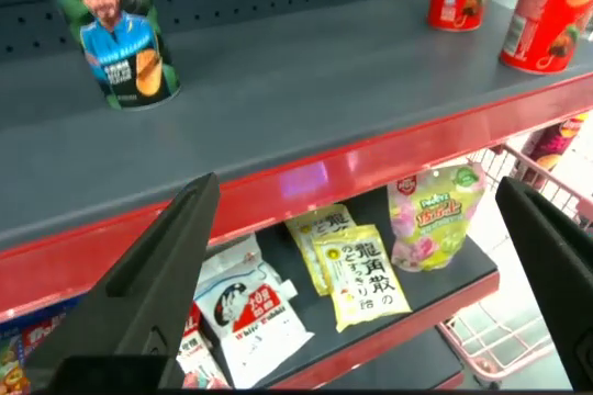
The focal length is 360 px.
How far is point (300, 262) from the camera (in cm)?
69.0
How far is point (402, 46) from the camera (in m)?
0.40
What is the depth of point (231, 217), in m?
0.25
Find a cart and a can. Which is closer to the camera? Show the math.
Cart: at (513, 330), depth ≈ 112.6 cm
Can: at (112, 25), depth ≈ 26.6 cm
Comparison: 26.6 < 112.6
Answer: can
